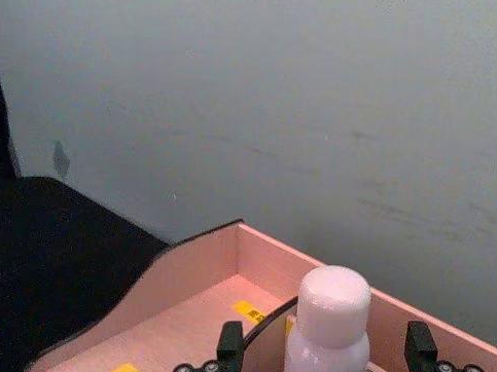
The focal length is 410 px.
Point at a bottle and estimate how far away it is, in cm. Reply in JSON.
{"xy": [327, 348], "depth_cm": 19.3}
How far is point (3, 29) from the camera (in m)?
0.722
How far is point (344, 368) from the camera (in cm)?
19.5
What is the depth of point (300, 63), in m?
0.369
